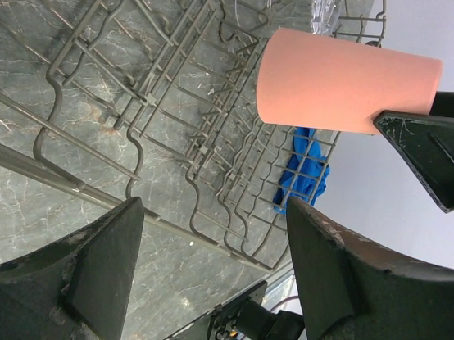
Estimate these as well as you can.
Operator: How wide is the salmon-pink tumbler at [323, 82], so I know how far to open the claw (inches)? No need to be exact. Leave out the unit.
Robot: 3
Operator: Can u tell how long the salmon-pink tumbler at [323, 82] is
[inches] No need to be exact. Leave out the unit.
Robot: 5
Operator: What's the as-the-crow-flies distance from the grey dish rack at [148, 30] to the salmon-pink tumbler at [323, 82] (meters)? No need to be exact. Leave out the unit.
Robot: 0.15
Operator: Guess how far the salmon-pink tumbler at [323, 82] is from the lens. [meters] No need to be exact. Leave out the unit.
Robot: 0.25
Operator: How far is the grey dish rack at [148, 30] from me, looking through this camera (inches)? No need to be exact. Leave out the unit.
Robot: 11
